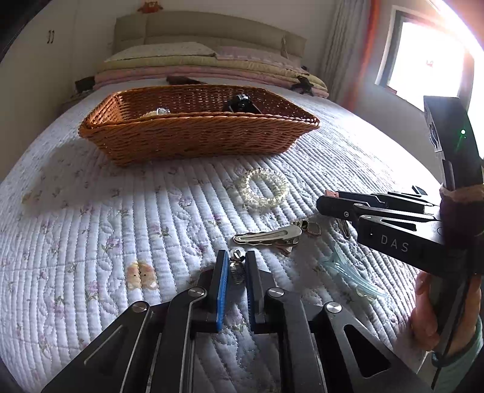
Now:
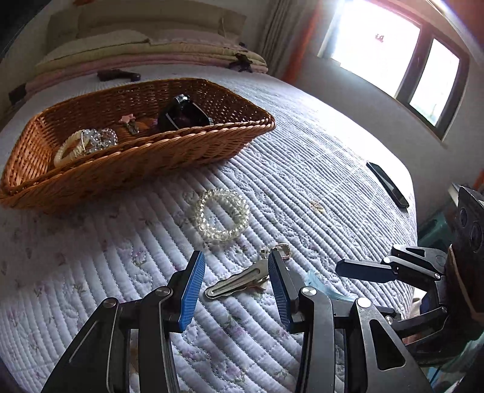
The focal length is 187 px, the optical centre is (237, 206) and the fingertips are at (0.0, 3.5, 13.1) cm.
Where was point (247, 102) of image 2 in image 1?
[298, 108]
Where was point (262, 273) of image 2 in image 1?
[289, 235]
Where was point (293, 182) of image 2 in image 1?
[334, 180]
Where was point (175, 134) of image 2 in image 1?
[233, 114]
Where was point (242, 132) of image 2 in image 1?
[289, 124]
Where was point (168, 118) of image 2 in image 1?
[230, 109]
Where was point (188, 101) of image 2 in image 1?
[248, 101]
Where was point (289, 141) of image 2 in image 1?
[337, 152]
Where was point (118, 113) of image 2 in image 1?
[187, 106]
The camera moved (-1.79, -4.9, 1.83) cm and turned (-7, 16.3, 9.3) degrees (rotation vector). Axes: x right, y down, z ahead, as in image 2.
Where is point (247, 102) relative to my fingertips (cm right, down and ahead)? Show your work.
Same point in image 1: (298, 108)
Lens distortion: too large to triangulate
Estimated depth ~ 21.3 cm
Right of the camera ~ 1.2 cm
Down from the camera ~ -13.3 cm
From the fingertips = (right, down, depth) - fingertips = (1.2, -13.3, 21.3) - (0.0, 3.5, 13.1) = (1.2, -16.8, 8.2) cm
Would the fingertips close on that exact spot? no
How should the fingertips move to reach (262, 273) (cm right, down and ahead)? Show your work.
Same point in image 1: (289, 235)
Lens distortion: small
With the camera's turn undone = (289, 235) rotated by (7, -16.3, -9.3) degrees = (236, 207)
Disparity in y = 207 - 273 = -66 px
Pixels from centre = 207 - 206 = 1 px
Depth = (focal length * move down - pixels from centre * move ahead) / disparity = (187 * (-4.9) - 1 * 1.83) / (-66) = (-916.3 - 1.83) / (-66) = -918.13 / (-66) = 13.9 cm
Right of the camera ~ 1.9 cm
Down from the camera ~ 5.2 cm
From the fingertips = (right, down, depth) - fingertips = (1.9, 5.2, 13.9) - (0.0, 3.5, 13.1) = (1.9, 1.7, 0.8) cm
Would the fingertips close on that exact spot? no
